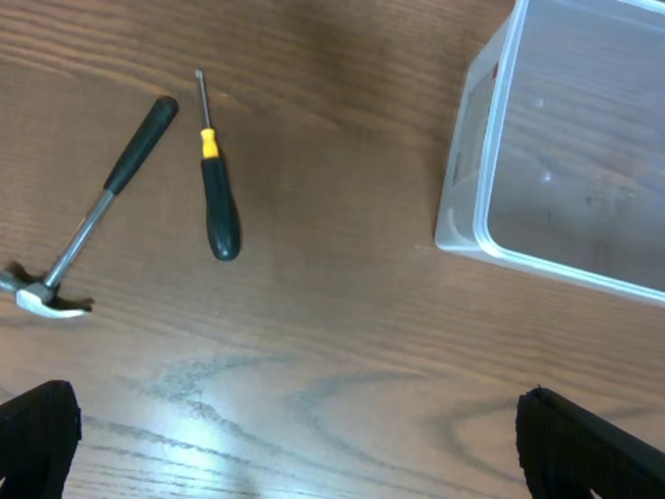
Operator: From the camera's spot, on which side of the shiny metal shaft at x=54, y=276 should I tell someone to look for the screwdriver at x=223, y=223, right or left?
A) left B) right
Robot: B) right
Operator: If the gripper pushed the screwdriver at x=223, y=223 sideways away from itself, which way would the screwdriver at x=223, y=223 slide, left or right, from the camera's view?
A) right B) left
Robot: B) left
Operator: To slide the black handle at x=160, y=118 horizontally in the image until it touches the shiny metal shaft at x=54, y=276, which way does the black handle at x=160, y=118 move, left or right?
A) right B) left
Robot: B) left
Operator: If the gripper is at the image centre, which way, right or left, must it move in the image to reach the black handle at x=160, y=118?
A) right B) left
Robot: B) left
